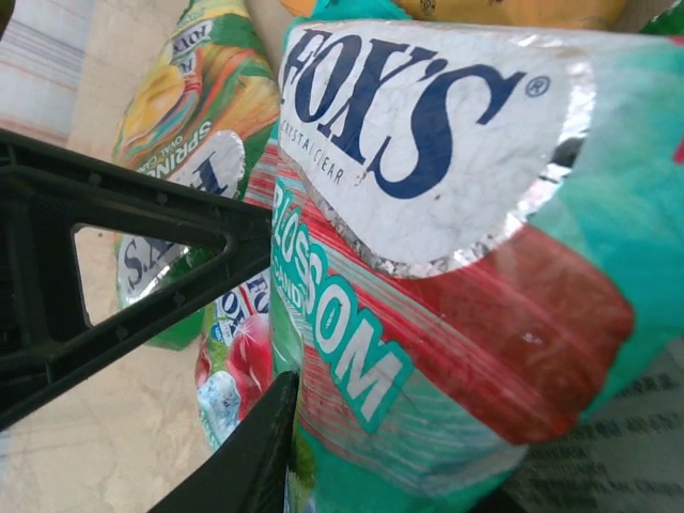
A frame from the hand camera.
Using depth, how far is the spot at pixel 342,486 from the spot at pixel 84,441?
Measured point to point, the spot at pixel 342,486 and the spot at pixel 84,441 are 27.0 cm apart.
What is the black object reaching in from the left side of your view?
A gripper finger
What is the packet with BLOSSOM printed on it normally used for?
It is used to hold and sell candy.
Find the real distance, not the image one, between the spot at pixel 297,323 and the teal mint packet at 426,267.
A string stretched from the spot at pixel 297,323 to the teal mint packet at 426,267 would measure 3.7 cm.
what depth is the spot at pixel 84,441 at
In this image, the depth of the spot at pixel 84,441 is roughly 26.9 cm.
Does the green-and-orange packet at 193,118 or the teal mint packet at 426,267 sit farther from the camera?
Between the green-and-orange packet at 193,118 and the teal mint packet at 426,267, the greater distance from the camera belongs to the green-and-orange packet.
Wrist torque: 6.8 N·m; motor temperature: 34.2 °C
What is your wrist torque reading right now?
6.8 N·m
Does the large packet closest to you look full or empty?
Full
